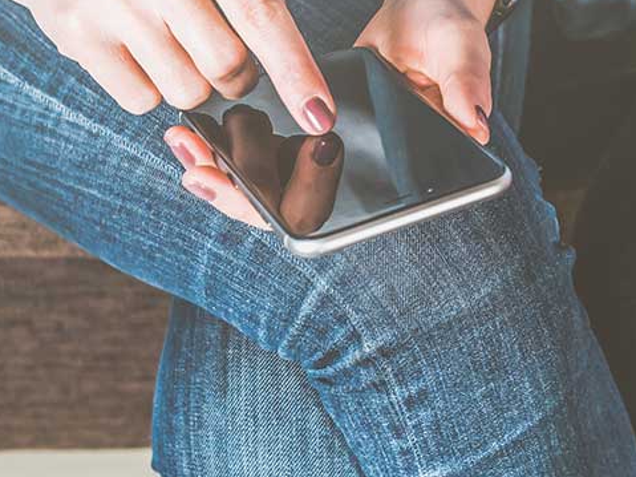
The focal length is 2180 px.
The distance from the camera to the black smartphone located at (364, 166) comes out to 83.7 centimetres.
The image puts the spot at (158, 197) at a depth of 88.9 centimetres.
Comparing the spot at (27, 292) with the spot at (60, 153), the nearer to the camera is the spot at (60, 153).
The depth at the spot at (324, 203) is 82.7 centimetres.
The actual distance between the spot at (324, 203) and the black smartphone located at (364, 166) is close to 2.2 centimetres.
